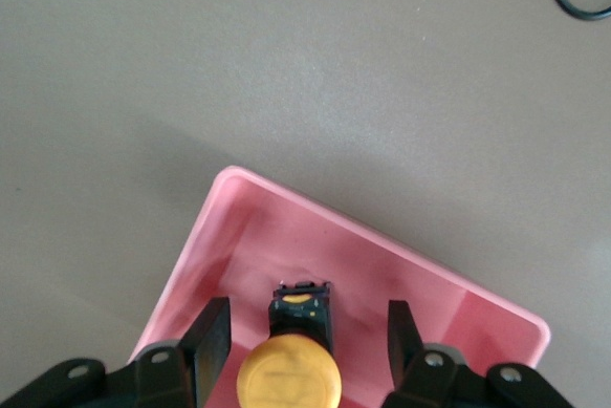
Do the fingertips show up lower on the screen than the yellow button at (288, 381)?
No.

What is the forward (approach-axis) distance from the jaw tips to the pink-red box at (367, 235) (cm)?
1.8 centimetres.

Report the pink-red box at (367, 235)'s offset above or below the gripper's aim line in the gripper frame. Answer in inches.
Up: 1.2 inches.

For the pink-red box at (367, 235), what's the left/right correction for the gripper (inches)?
Right: 0.9 inches.

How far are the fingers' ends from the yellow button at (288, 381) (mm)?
25 millimetres.

